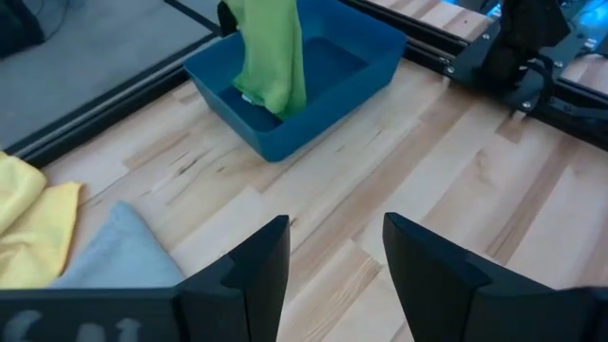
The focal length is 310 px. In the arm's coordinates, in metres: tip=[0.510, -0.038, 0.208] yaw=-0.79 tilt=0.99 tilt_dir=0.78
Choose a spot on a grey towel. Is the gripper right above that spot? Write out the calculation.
Grey towel: pixel (123, 260)
Going straight down, the gripper lands at: (319, 332)
Gap right in the picture ≈ -0.195 m
Gap up in the picture ≈ 0.063 m
Picture right, in the arm's axes = (cos(yaw), sin(yaw)) = (cos(-0.79), sin(-0.79)) = (0.704, -0.710)
Picture up, in the arm's axes = (-sin(yaw), cos(yaw)) = (0.710, 0.704)
Move = gap right * picture right + gap up * picture up = -0.195 * (0.704, -0.710) + 0.063 * (0.710, 0.704) = (-0.093, 0.183) m
New position = tip + move = (0.510, -0.038) + (-0.093, 0.183) = (0.417, 0.145) m
Distance to move = sqrt((-0.093)^2 + 0.183^2) = 0.205 m
Lined up (within 0.02 m)? 0.205 >= 0.02, so no
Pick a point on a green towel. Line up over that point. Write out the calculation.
Green towel: pixel (269, 82)
Going straight down, the gripper lands at: (319, 332)
Gap right in the picture ≈ -0.059 m
Gap up in the picture ≈ 0.273 m
Picture right, in the arm's axes = (cos(yaw), sin(yaw)) = (cos(-0.79), sin(-0.79)) = (0.704, -0.710)
Picture up, in the arm's axes = (-sin(yaw), cos(yaw)) = (0.710, 0.704)
Move = gap right * picture right + gap up * picture up = -0.059 * (0.704, -0.710) + 0.273 * (0.710, 0.704) = (0.152, 0.234) m
New position = tip + move = (0.510, -0.038) + (0.152, 0.234) = (0.662, 0.196) m
Distance to move = sqrt(0.152^2 + 0.234^2) = 0.279 m
Lined up to begin with (within 0.02 m)? 0.279 >= 0.02, so no
